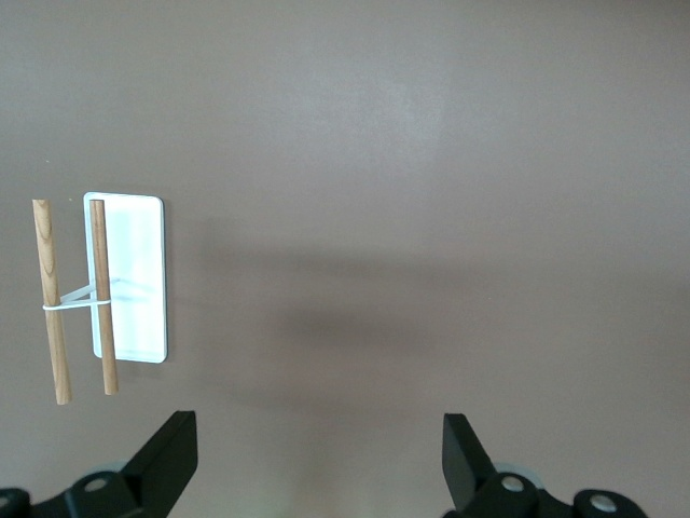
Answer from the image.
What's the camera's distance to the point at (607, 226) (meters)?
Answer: Approximately 0.536 m
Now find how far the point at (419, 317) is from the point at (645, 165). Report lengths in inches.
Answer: Approximately 13.4 in
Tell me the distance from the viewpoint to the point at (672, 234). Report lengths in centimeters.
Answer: Approximately 53.4 cm
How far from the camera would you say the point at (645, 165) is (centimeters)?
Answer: Approximately 51.7 cm
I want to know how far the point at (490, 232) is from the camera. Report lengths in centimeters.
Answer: Approximately 54.6 cm
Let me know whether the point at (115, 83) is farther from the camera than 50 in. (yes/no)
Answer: No
